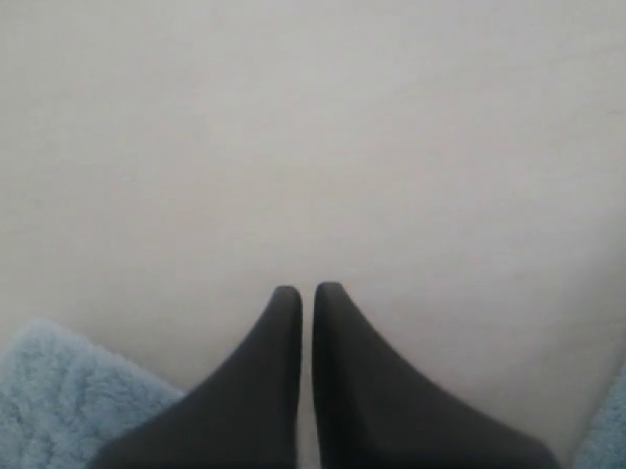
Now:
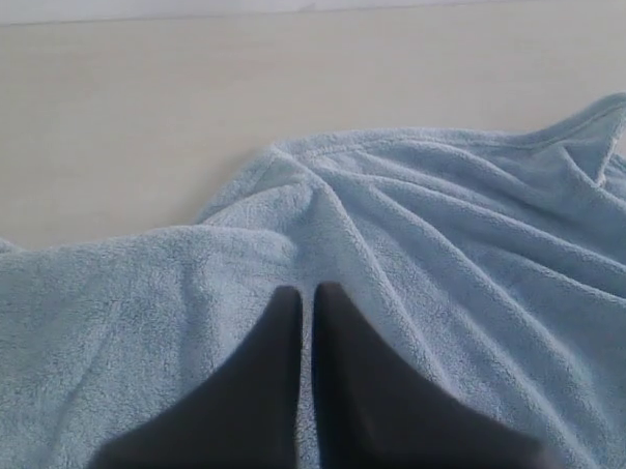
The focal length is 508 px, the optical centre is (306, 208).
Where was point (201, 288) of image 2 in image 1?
out of view
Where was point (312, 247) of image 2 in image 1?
out of view
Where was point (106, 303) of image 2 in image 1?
out of view
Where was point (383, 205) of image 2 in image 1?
out of view
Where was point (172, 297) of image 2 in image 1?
out of view
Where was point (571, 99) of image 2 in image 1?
out of view
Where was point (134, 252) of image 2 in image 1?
hidden
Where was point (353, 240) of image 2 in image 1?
out of view
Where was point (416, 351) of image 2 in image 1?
out of view
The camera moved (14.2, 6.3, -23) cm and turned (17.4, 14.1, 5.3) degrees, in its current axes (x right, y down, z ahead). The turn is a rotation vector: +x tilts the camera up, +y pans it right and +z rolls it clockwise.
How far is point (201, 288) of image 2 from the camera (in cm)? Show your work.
Same point in image 1: out of view, so can't triangulate
Depth by eye ≈ 34.0 cm
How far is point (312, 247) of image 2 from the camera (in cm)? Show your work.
Same point in image 1: out of view, so can't triangulate
Depth by eye ≈ 38.2 cm
